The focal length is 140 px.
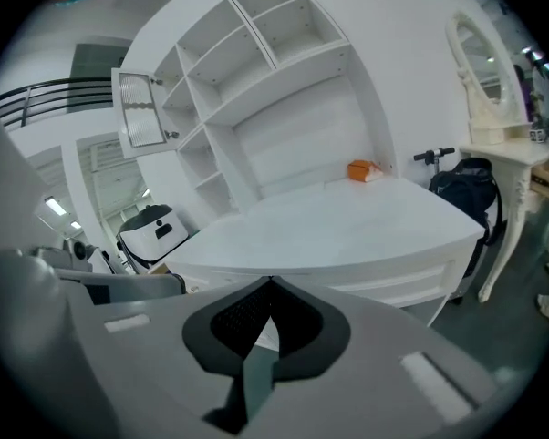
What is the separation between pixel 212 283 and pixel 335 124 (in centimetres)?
81.8

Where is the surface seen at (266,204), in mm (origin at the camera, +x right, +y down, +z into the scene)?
(-40, -77, 706)

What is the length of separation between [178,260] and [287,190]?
63.4 cm

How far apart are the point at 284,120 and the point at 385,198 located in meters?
0.602

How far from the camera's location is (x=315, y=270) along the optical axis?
223 millimetres

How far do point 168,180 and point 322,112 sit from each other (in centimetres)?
144.8

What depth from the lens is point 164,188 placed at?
49.14 inches

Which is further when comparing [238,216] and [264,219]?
[238,216]

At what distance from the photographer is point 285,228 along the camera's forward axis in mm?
386

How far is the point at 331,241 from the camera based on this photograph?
25.4cm

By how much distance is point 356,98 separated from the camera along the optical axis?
0.450 meters

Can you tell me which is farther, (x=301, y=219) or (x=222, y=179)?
(x=222, y=179)

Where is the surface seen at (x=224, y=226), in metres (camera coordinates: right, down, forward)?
(-0.236, 0.034, 0.637)

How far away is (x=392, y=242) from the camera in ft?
0.595

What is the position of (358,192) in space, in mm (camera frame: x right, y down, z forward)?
(278, -87, 409)

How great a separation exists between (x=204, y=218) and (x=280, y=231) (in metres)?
1.025

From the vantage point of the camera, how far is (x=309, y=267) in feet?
0.733

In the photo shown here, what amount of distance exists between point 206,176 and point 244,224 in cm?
51.4

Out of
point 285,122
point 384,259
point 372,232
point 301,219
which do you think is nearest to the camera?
point 384,259

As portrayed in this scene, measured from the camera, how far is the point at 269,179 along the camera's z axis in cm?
79.4

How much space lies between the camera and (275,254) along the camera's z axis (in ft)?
0.942

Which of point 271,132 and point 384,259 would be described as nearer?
point 384,259

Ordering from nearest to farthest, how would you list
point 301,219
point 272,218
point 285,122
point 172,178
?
point 301,219, point 272,218, point 285,122, point 172,178
